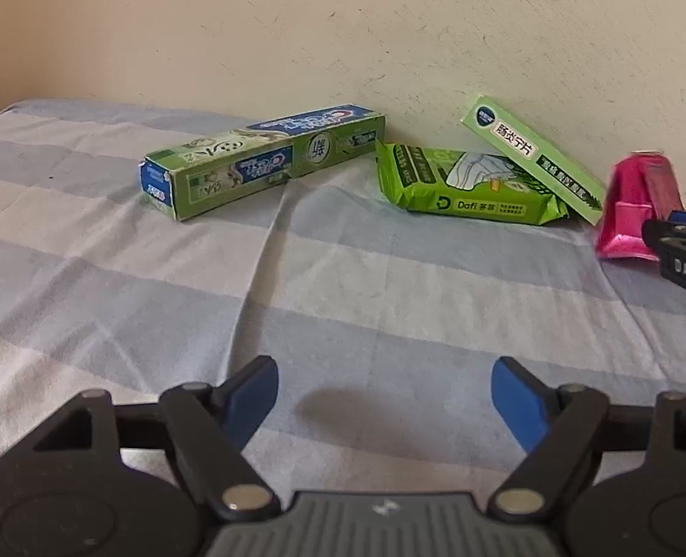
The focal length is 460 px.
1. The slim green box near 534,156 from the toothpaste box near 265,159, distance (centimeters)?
18.2
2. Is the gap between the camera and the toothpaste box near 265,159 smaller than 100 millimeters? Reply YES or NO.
NO
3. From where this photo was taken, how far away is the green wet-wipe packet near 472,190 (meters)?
0.286
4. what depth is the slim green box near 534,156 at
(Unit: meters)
0.293
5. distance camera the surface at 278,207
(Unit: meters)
0.277
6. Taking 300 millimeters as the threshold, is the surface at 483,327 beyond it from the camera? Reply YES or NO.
NO
